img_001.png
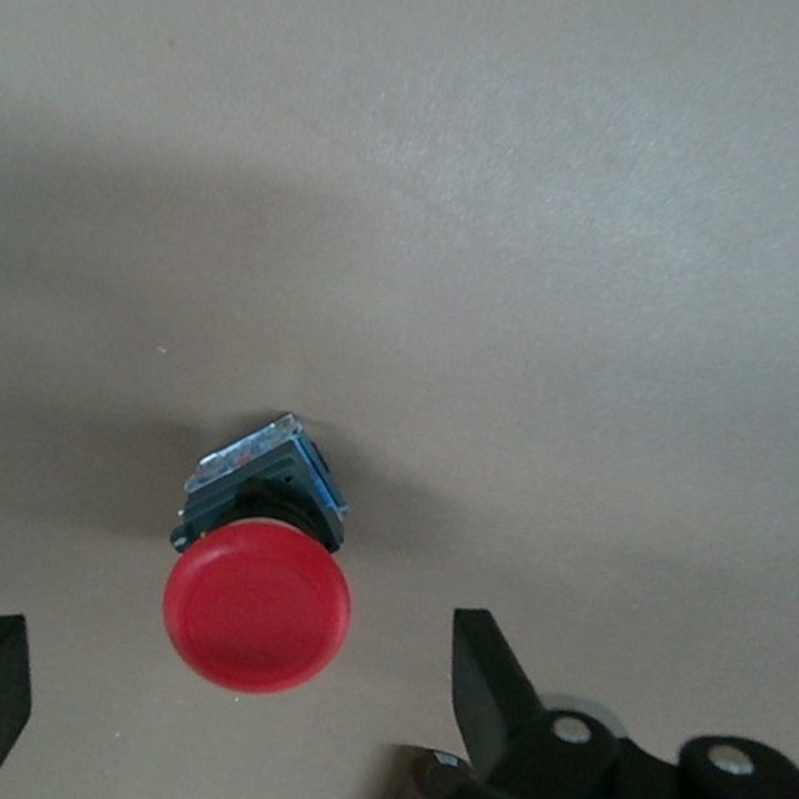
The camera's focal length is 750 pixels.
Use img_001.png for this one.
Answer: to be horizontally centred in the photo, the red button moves right.
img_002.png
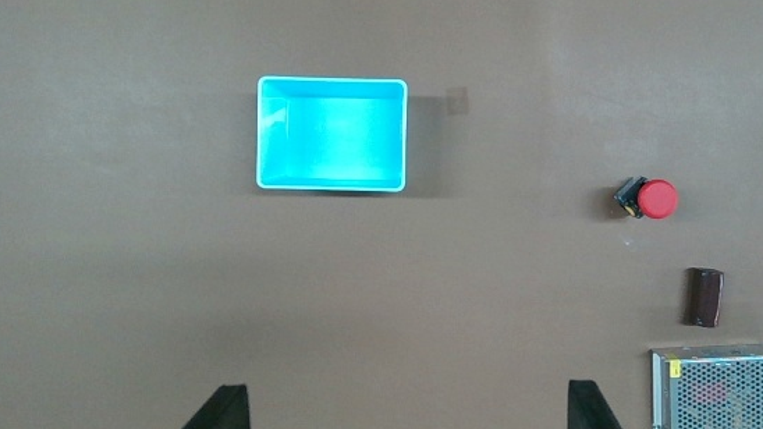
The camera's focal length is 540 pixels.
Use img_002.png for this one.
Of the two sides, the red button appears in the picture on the right.
